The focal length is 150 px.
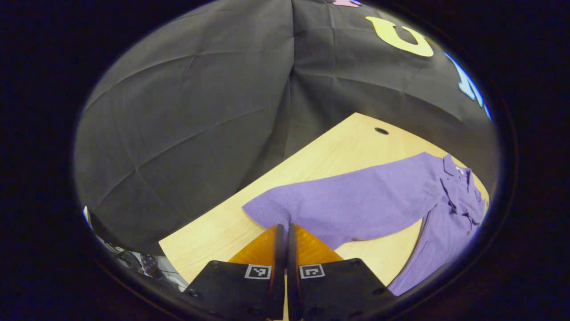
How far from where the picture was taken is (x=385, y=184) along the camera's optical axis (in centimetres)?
22.2

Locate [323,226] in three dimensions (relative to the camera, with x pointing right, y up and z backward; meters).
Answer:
(0.052, -0.096, -0.170)

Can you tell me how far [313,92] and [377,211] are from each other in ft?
2.732

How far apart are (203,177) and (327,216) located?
57.1 cm

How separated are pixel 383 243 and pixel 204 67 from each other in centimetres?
77.9

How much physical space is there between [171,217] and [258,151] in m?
0.623

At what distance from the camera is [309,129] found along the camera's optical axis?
94.6 centimetres

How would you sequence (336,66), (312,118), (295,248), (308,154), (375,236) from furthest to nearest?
1. (312,118)
2. (336,66)
3. (308,154)
4. (375,236)
5. (295,248)

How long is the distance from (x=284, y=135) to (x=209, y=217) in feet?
2.706

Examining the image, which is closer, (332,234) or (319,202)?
(332,234)

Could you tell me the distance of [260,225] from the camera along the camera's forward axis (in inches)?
6.80

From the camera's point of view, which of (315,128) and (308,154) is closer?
(308,154)

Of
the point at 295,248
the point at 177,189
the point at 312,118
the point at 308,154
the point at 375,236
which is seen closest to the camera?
the point at 295,248

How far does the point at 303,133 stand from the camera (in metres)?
0.992

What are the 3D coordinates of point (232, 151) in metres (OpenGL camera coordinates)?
(-0.253, 0.069, -0.657)

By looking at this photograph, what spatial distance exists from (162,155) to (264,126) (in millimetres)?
548

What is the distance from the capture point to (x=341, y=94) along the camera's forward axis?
0.655 meters

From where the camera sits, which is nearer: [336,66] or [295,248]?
[295,248]

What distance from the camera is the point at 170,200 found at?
1.441 ft

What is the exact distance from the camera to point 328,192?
0.220 m

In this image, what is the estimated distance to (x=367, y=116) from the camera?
0.616 m

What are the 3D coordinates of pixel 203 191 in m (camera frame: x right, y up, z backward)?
(-0.381, -0.144, -0.579)

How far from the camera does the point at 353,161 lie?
30.7 centimetres
